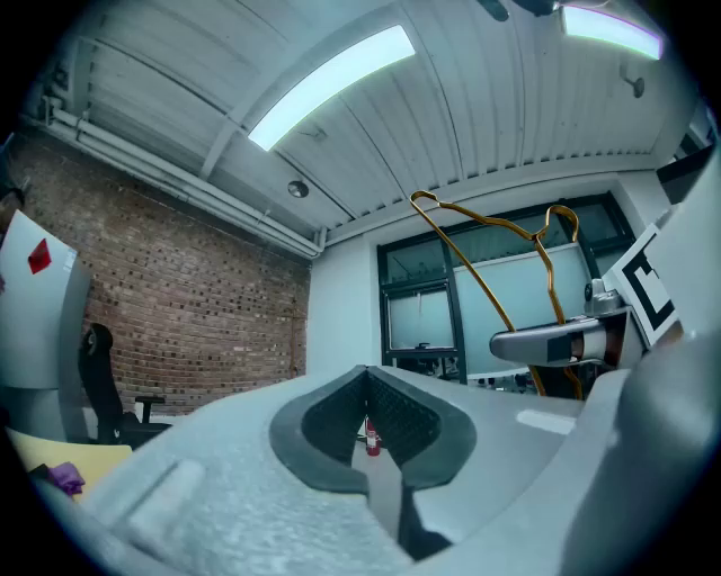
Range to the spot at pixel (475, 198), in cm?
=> 150.0 cm
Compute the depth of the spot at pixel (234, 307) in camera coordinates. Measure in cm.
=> 156.9 cm
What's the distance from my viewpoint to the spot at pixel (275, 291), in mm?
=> 2049 mm
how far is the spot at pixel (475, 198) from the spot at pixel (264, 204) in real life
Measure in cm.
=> 246.4 cm
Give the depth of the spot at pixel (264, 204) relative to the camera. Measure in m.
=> 1.835 m
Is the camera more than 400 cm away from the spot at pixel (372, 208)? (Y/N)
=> N
